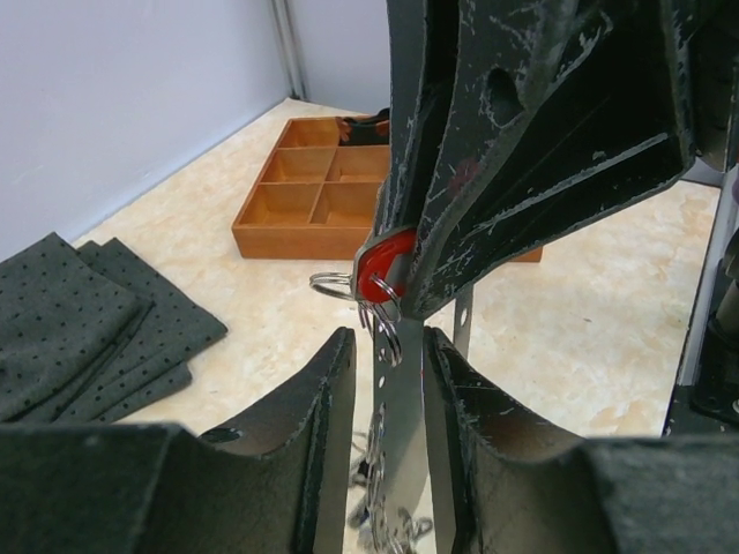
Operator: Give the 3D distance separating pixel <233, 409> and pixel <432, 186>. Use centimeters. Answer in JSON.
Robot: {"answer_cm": 40.1}
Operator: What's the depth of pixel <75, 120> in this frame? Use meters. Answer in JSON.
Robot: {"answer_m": 0.653}
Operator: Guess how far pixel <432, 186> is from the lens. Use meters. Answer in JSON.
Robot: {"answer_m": 0.103}
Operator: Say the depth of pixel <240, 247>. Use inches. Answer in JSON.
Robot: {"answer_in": 23.2}
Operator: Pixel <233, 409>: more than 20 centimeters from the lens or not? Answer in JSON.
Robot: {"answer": true}
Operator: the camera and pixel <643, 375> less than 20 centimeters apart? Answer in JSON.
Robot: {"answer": false}
